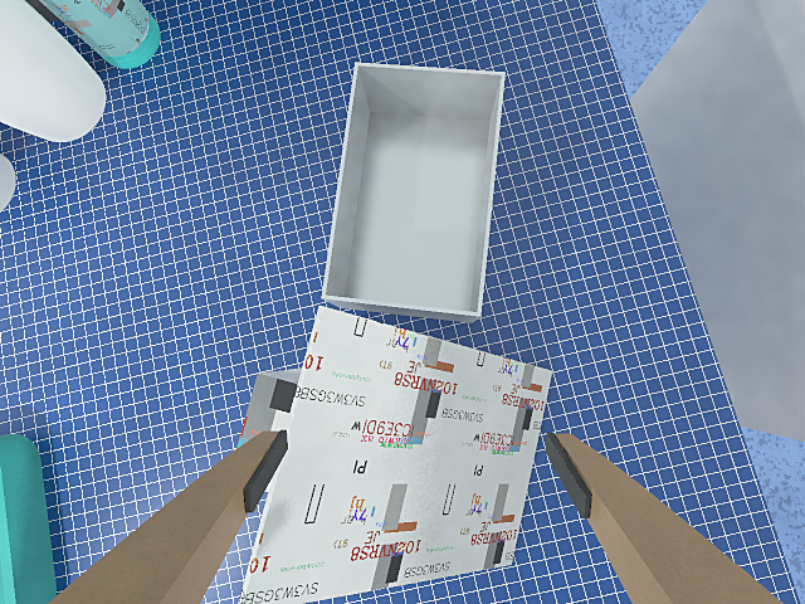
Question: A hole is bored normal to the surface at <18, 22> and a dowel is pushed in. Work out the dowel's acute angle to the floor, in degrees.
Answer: About 1°

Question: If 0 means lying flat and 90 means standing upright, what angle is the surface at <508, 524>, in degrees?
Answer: About 42°

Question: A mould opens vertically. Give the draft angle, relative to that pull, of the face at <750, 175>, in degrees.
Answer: About 0°

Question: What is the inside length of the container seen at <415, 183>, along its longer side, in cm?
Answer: About 15.9 cm

